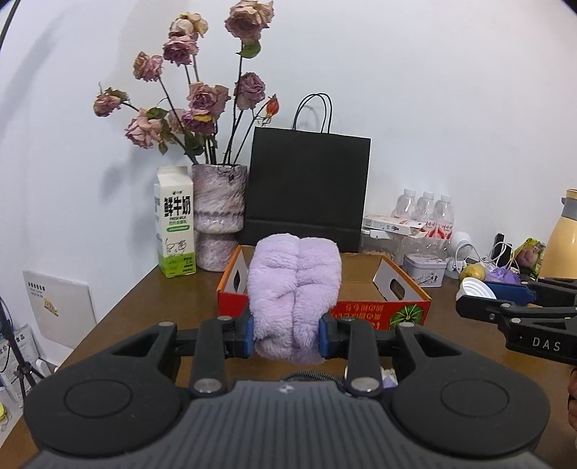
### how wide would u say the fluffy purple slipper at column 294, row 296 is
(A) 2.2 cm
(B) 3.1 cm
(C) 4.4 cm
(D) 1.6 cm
C

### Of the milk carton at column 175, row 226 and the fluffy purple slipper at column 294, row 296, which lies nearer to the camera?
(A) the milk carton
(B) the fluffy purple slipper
B

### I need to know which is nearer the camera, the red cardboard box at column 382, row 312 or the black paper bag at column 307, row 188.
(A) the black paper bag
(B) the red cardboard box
B

